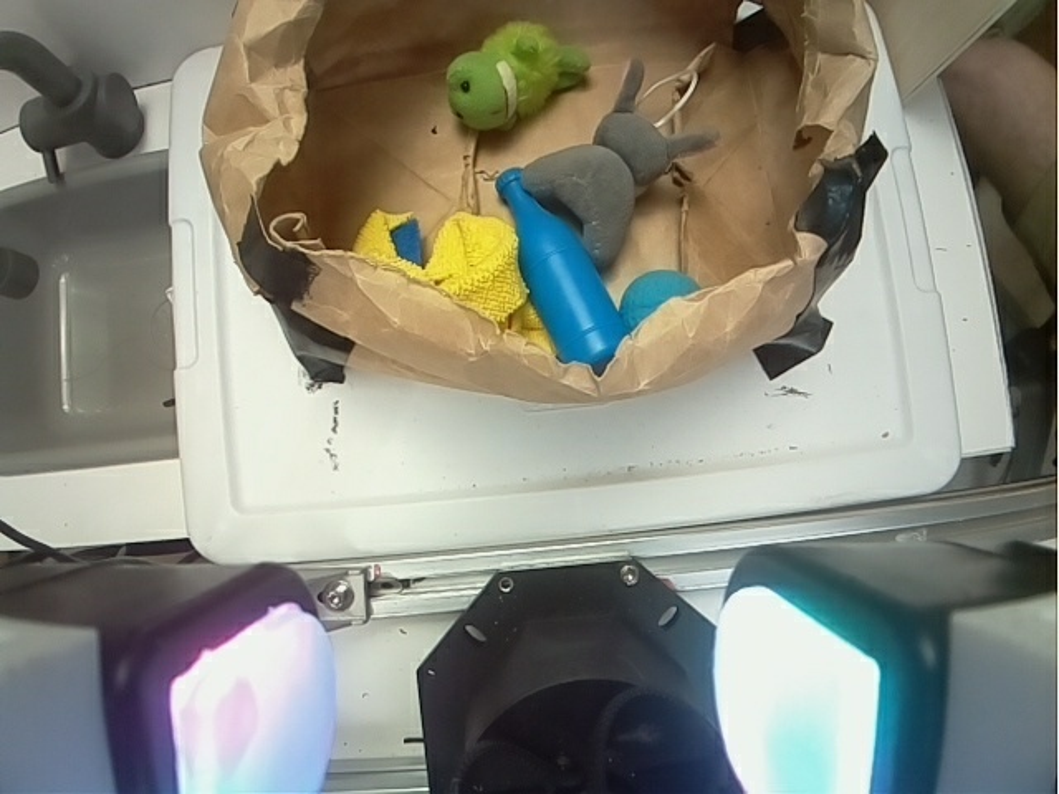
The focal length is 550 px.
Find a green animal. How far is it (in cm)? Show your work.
Position in the image: (505, 80)
Opposite edges: (453, 113), (558, 44)
Apparent span = √((558 - 453)² + (113 - 44)²) = 126 px
Actual span ≈ 6.2 cm
Distance from the camera = focal length · actual span / apparent span = 550 · 6.2 / 126 = 27.1 cm
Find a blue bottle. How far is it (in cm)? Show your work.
Position in the image: (555, 275)
Opposite edges: (528, 284), (588, 255)
Apparent span = √((588 - 528)² + (284 - 255)²) = 67 px
Actual span ≈ 3.1 cm
Distance from the camera = focal length · actual span / apparent span = 550 · 3.1 / 67 = 25.4 cm
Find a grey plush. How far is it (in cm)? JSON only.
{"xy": [613, 174], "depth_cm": 24.6}
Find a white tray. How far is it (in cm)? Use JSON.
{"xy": [545, 470], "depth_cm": 27.0}
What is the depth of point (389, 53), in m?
0.285
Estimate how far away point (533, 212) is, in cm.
26.0
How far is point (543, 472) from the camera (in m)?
0.270
